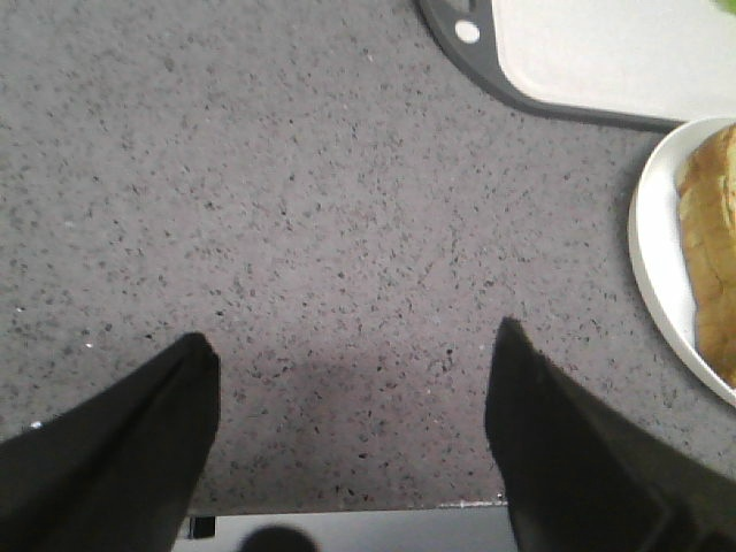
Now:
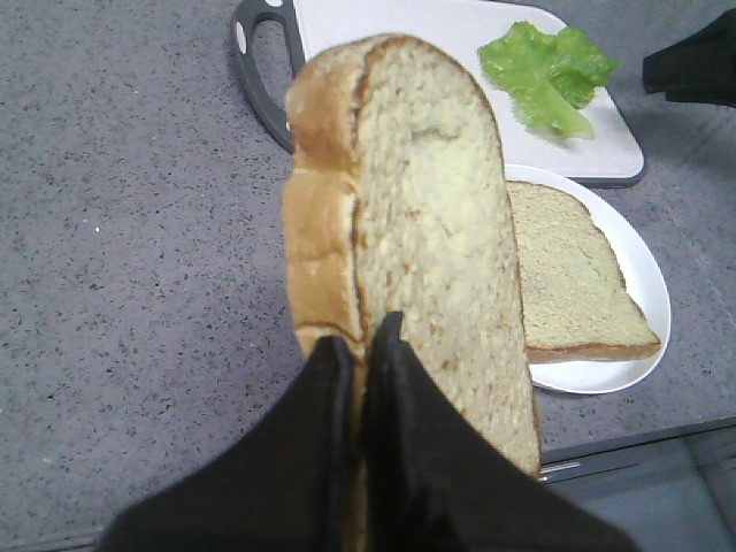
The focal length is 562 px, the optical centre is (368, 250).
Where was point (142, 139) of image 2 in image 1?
[279, 27]
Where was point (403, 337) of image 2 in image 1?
out of view
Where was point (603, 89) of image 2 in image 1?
out of view
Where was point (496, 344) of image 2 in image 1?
out of view
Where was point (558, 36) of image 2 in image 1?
out of view
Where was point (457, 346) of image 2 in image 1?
out of view
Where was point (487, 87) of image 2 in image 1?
[712, 7]
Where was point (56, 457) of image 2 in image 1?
hidden
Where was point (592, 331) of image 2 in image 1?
out of view
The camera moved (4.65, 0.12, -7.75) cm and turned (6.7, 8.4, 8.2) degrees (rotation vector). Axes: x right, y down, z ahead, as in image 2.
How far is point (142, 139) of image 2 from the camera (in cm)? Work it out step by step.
In image 1: (279, 27)
Lens distortion: small
With the camera's turn undone = (279, 27) rotated by (-6.7, -8.4, -8.2) degrees = (170, 114)
Shift in x = 170 − 142 = 28 px
Pixels from centre = 170 − 368 = -198 px
Depth = (focal length × move right − pixels from centre × move ahead) ÷ shift = (562 × 4.65 − (-198) × (-7.75)) ÷ 28 = (2613.3 − 1534.5) ÷ 28 = 1078.8 ÷ 28 = 38.5 cm
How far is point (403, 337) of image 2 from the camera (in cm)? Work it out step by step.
In image 1: out of view, so can't triangulate
Depth ≈ 13.5 cm
